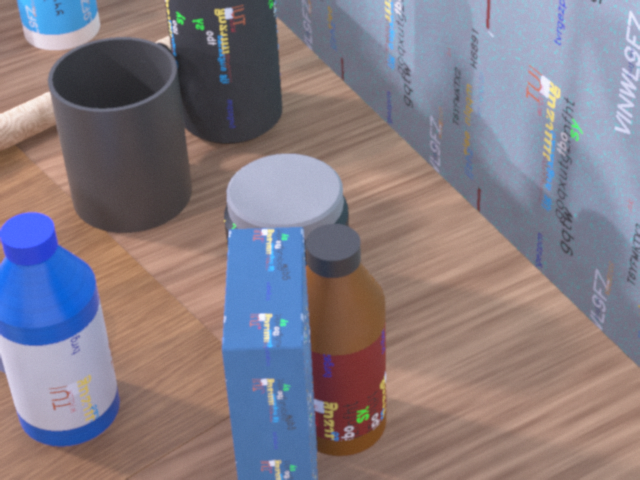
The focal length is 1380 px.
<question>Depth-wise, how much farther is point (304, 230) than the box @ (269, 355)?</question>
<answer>Roughly 20.2 cm.</answer>
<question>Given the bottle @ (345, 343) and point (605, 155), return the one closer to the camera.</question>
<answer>I'd say the bottle @ (345, 343).</answer>
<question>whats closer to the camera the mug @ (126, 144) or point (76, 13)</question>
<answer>The mug @ (126, 144) is the nearer one.</answer>
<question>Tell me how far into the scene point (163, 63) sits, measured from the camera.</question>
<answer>Estimated at 97.6 cm.</answer>
